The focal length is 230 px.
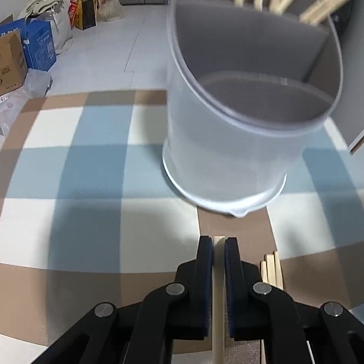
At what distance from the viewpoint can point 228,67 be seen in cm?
14.0

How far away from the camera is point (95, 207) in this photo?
0.603 ft

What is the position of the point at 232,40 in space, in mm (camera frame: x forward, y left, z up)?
(123, -29, 90)

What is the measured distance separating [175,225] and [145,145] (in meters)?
0.088

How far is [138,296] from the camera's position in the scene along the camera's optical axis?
148 mm

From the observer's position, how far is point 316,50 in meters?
0.121

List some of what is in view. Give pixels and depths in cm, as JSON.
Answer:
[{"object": "chopstick", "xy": [217, 344], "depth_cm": 9.8}, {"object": "holder", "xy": [238, 143], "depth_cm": 11.5}]

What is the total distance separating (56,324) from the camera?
12.7 centimetres

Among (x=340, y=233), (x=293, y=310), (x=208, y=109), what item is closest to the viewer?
(x=293, y=310)

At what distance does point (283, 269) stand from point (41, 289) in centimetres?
19.6

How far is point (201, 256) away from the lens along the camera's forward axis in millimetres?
95

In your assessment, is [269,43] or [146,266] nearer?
[269,43]

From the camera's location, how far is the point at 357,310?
0.138 m

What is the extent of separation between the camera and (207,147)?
0.420ft

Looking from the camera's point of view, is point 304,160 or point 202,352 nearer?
point 202,352

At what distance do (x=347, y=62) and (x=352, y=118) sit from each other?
0.389 ft

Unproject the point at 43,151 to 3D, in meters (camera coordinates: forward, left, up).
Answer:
(0.209, 0.148, 0.032)

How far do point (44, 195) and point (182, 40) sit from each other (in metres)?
0.171
